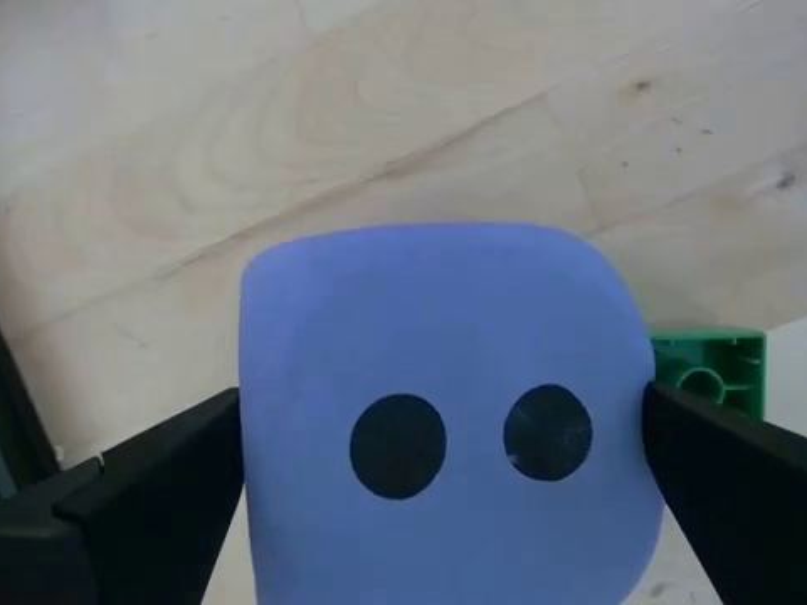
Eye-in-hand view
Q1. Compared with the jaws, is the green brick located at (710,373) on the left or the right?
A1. right

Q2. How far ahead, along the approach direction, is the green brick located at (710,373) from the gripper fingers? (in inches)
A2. ~0.7 inches

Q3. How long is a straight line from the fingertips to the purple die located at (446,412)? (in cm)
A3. ~1.2 centimeters

